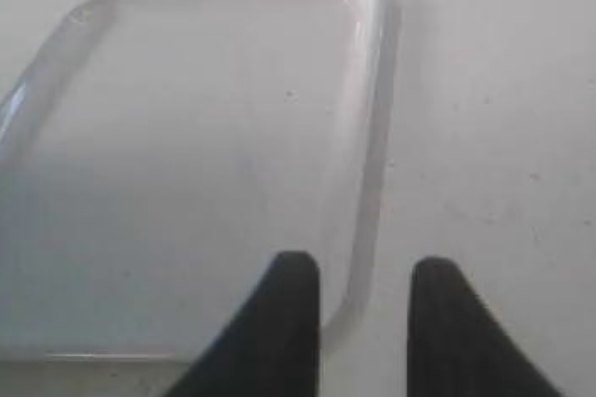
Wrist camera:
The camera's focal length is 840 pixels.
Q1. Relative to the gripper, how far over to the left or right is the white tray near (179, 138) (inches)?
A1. Looks like 3.4 in to the left.

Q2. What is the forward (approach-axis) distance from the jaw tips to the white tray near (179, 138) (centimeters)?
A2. Around 27.4 cm forward.

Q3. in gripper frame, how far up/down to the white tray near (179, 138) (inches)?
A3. Go 3.6 in down.

